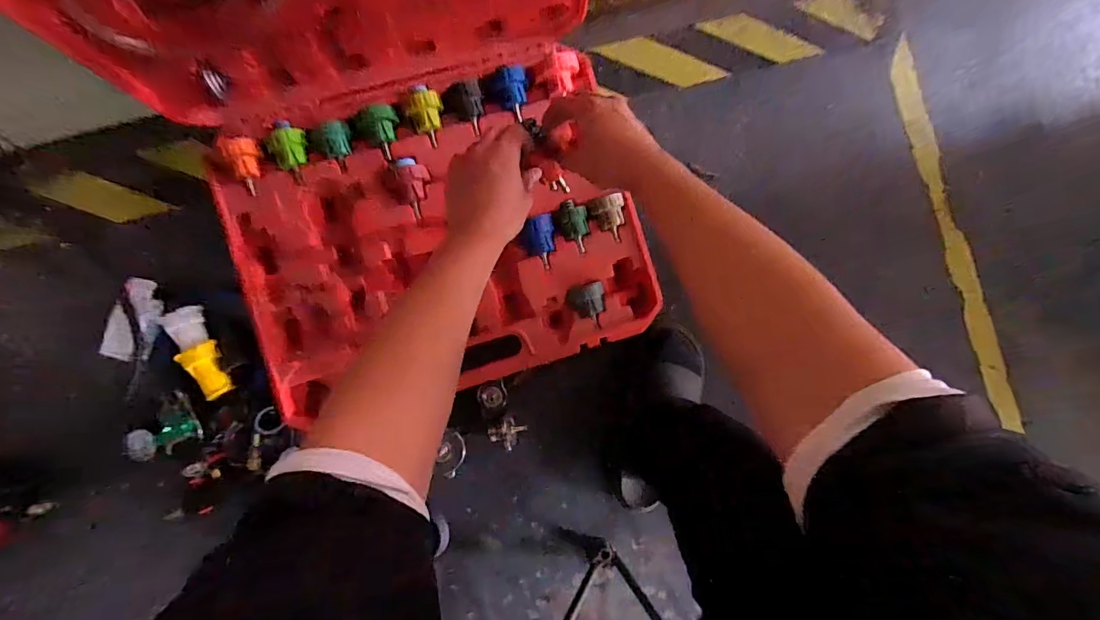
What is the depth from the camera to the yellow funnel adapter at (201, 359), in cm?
65.5
